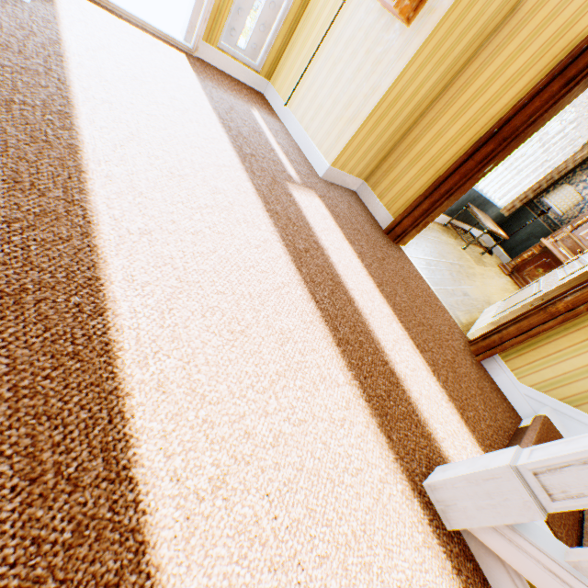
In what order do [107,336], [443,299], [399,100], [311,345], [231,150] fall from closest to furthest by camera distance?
[107,336] → [311,345] → [231,150] → [399,100] → [443,299]

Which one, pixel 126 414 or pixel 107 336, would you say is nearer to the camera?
pixel 126 414

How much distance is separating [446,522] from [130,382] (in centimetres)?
151

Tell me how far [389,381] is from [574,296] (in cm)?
174

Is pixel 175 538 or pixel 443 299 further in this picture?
pixel 443 299

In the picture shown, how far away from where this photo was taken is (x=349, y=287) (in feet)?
7.14

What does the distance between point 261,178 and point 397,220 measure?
5.38 feet

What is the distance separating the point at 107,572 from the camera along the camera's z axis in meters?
0.70

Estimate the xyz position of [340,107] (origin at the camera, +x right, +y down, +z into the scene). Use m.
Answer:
(0.48, -1.93, 3.04)

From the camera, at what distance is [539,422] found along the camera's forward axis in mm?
2117

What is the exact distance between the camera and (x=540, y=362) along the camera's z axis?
2.46 metres

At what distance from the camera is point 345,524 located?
1.10 meters

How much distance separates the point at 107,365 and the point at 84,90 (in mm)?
1762

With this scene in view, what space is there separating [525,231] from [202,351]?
8473 mm

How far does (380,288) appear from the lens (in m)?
2.47

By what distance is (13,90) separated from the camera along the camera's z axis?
4.68ft

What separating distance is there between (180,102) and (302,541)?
9.56 ft

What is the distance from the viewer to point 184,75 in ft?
9.00

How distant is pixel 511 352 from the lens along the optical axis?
8.52 feet

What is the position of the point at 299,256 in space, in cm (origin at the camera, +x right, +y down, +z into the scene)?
(3, -26, 202)

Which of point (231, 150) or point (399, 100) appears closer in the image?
point (231, 150)

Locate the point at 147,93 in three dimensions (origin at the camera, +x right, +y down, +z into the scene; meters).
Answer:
(-1.08, -1.47, 2.16)

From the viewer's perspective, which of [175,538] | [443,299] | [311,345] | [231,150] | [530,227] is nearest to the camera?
[175,538]
